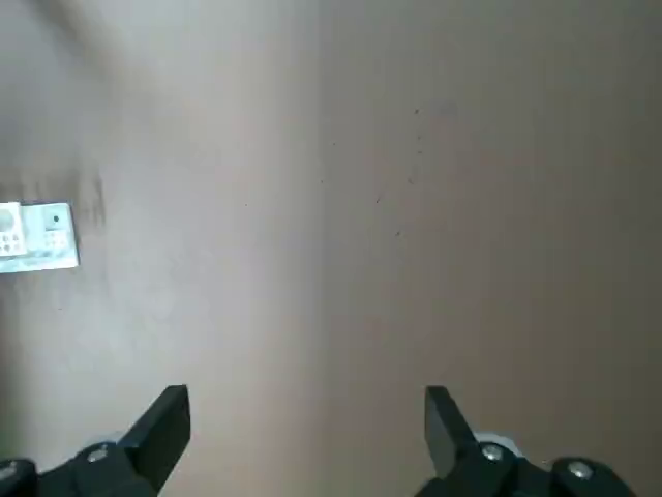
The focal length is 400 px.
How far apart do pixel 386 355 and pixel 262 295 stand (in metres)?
0.21

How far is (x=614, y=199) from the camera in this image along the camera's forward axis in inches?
22.05

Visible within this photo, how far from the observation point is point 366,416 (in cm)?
61.9

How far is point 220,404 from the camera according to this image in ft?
2.08

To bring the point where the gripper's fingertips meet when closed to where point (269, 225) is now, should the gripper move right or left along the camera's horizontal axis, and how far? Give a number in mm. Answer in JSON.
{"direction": "left", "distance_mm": 85}

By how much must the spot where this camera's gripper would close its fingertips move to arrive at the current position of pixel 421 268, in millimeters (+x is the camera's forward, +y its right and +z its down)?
(433, 139, -28)

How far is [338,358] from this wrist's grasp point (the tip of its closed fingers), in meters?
0.47

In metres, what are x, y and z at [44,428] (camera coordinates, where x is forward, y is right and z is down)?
(0.663, -0.479, 0.297)

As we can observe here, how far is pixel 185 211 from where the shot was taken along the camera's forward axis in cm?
60.5

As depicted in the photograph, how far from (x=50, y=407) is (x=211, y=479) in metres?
0.29

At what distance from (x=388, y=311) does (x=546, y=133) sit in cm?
33.7

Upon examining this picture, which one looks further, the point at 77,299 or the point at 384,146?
the point at 77,299

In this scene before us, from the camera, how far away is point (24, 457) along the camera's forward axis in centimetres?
67.0

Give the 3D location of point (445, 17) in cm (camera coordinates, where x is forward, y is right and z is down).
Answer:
(54.9, 15.6, -32.2)

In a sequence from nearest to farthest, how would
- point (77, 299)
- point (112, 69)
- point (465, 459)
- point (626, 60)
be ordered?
point (465, 459)
point (626, 60)
point (112, 69)
point (77, 299)

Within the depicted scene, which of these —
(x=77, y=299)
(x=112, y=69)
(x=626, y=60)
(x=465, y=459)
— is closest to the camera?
(x=465, y=459)

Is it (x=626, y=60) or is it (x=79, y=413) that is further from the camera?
(x=79, y=413)

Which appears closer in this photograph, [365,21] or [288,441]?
[365,21]

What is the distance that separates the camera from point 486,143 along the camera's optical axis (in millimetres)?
564

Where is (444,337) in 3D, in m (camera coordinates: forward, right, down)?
(0.597, 0.167, 0.129)

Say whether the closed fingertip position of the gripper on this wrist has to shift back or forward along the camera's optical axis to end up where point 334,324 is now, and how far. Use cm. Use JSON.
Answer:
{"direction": "forward", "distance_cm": 45.2}

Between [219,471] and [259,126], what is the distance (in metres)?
0.55

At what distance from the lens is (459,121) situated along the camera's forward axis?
1.846 ft

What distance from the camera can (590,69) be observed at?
54.4 cm

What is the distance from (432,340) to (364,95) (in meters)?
0.37

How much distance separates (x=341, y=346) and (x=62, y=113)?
21.71 inches

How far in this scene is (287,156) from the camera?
23.04 inches
